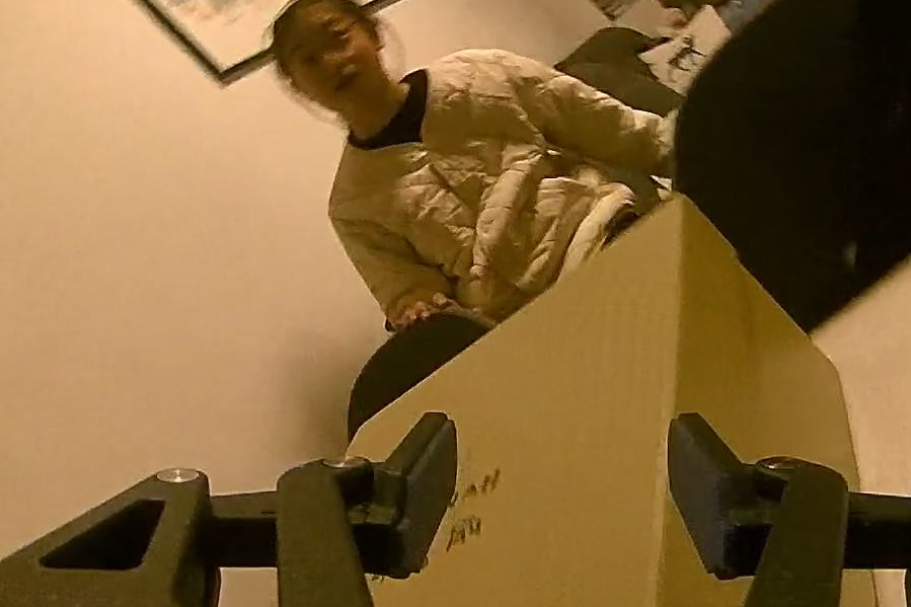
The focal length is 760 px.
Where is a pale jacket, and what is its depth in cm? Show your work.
Location: (487, 212)
Edges: (372, 291), (589, 87)
Size in the image = √((589 - 372)² + (291 - 87)²) = 298 px
Actual size ≈ 52.7 cm
Depth = focal length × actual size / size in the image = 760 × 52.7 / 298 = 134.4 cm
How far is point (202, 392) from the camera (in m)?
1.141
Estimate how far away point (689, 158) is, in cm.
78.5
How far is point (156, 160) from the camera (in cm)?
134.6
